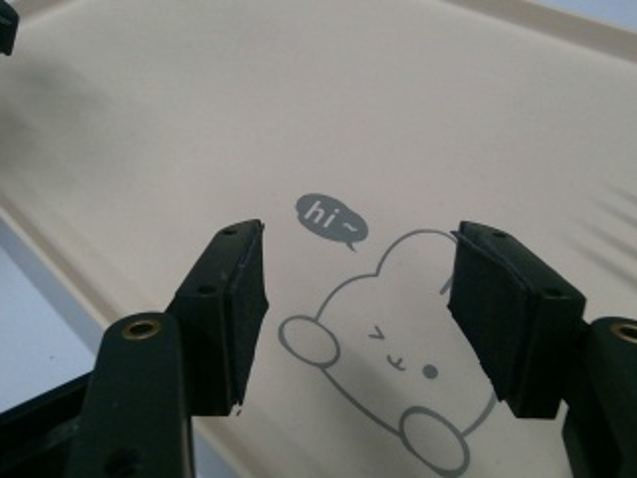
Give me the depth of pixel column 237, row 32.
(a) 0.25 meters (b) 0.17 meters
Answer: a
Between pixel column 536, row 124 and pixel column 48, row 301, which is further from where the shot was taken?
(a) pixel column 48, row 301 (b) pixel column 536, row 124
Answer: b
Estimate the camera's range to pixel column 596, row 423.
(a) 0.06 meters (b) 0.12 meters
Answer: a
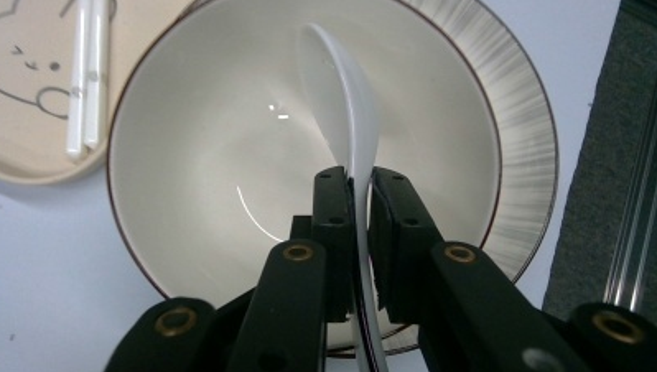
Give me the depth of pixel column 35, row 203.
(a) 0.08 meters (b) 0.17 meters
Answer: b
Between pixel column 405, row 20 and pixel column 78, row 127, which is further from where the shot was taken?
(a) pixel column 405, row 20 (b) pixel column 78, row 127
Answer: b
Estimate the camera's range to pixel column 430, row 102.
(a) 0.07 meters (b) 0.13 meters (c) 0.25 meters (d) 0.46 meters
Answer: b
